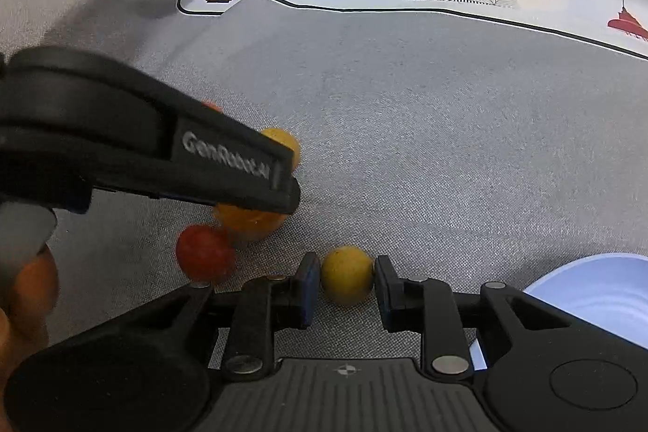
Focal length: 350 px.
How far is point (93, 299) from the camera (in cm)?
17.2
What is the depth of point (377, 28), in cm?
28.8
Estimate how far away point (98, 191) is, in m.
0.216
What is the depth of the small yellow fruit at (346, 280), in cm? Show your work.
Real size ≈ 2.4 cm
Edges: (346, 246), (346, 305)
Size in pixels = 305 − 246 = 59 px
Distance from the camera = focal length × real size ÷ size in pixels = 350 × 2.4 ÷ 59 = 14.2 cm
